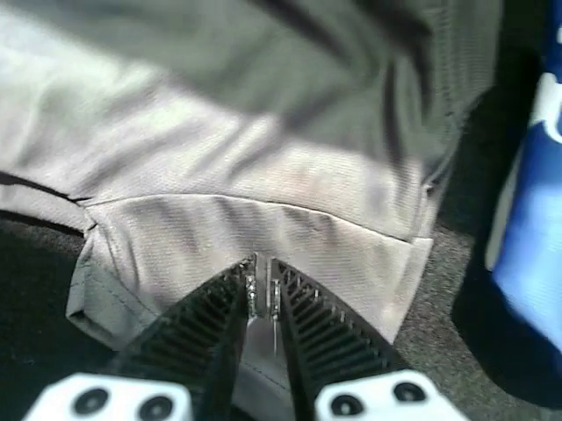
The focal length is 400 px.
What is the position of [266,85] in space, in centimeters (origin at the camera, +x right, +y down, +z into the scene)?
(-0.5, -5.5, 18.3)

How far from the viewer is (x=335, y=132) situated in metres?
0.185

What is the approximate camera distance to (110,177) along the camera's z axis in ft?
0.563

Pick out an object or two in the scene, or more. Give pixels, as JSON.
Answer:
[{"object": "grey hem", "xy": [264, 294]}]

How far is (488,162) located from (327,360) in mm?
150

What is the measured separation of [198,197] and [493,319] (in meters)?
0.156

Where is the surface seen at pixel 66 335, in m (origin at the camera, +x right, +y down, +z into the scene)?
(-0.097, 0.059, 0.183)

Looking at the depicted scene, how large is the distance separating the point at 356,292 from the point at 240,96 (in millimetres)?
106

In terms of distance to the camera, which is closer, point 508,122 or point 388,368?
point 388,368

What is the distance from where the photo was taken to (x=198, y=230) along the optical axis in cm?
17.1

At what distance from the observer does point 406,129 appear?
0.613 feet

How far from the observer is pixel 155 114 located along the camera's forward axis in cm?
17.7

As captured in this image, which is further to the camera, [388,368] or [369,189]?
[369,189]

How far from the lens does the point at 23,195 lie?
0.175m

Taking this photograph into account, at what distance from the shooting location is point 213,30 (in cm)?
17.9

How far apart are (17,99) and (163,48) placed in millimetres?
66

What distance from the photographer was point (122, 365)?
83mm
